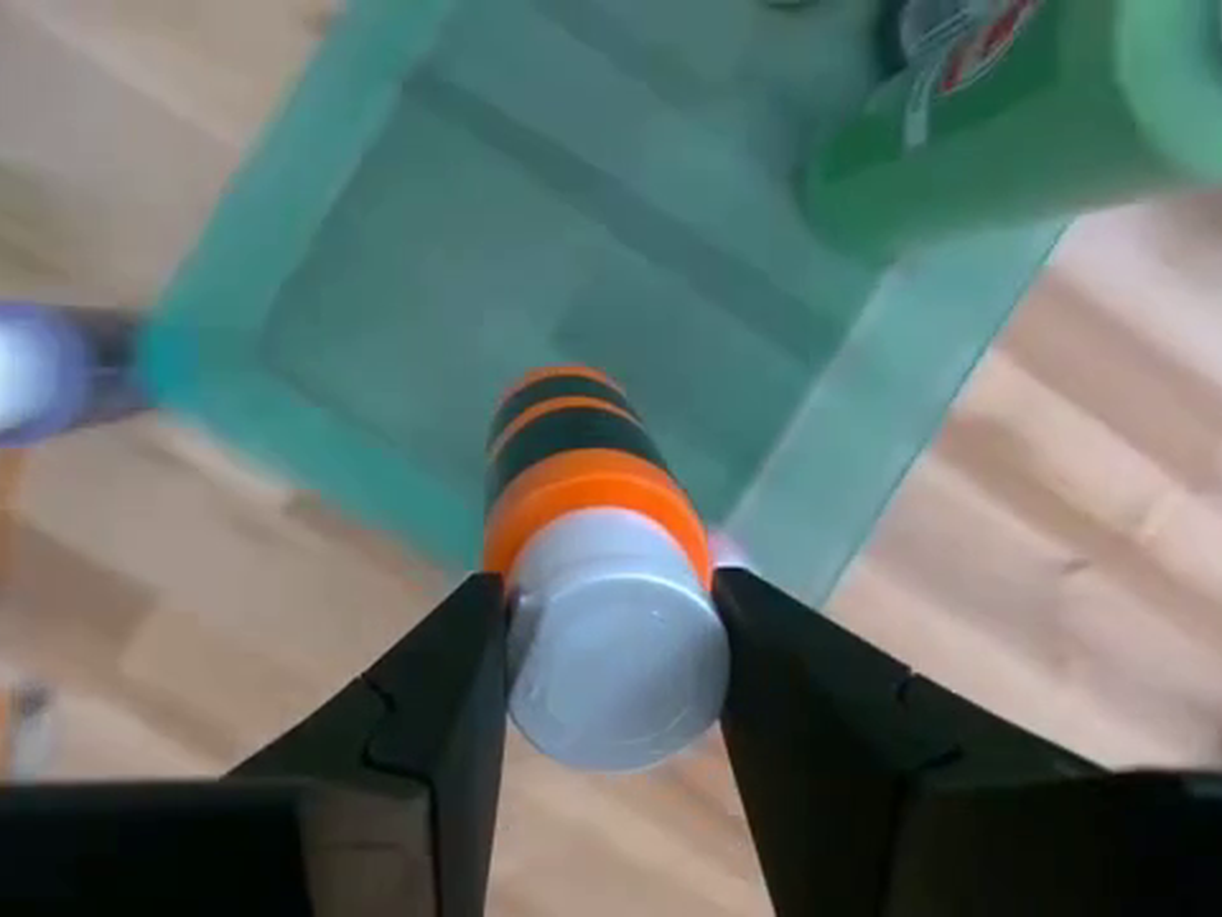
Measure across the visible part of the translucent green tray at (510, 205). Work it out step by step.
Real size ≈ 23.5 cm
Edge pixels: (306, 75), (920, 447)
Size in pixels = √((920 - 306)² + (447 - 75)²) = 718 px
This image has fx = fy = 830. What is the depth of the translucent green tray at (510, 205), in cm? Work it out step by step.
Distance from the camera = focal length · real size / size in pixels = 830 · 23.5 / 718 = 27.2 cm
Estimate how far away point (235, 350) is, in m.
0.258
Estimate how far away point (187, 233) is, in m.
0.251
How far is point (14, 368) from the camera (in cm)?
16.4
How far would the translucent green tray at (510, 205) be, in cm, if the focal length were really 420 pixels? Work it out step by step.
Distance from the camera = focal length · real size / size in pixels = 420 · 23.5 / 718 = 13.7 cm
